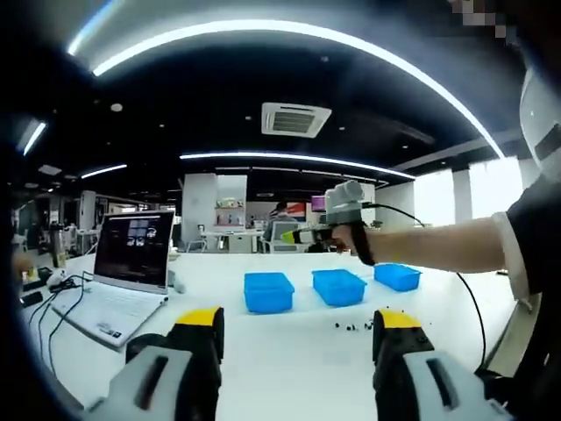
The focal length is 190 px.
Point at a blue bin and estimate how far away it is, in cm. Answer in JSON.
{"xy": [266, 297], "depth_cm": 40.3}
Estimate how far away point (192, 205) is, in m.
4.157
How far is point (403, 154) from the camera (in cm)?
329.7
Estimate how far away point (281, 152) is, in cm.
371.4
